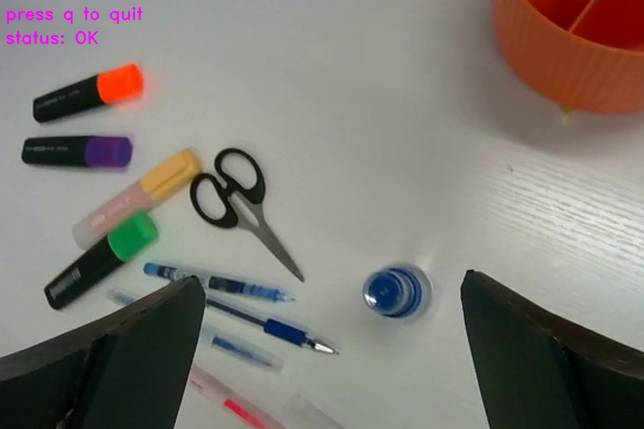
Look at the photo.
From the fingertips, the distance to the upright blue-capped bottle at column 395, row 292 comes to 4 cm.
